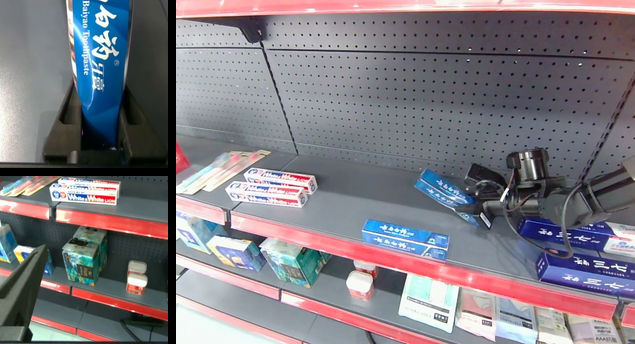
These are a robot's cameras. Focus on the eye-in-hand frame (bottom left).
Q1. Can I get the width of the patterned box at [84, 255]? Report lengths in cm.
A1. Approximately 14.4 cm.

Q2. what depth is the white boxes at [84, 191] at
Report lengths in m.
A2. 0.477 m from the camera.

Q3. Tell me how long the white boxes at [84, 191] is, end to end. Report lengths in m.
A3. Around 0.203 m, longest side.

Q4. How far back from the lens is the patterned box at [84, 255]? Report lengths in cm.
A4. 62.0 cm or so.

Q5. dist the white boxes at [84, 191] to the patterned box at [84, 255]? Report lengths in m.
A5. That's roughly 0.236 m.

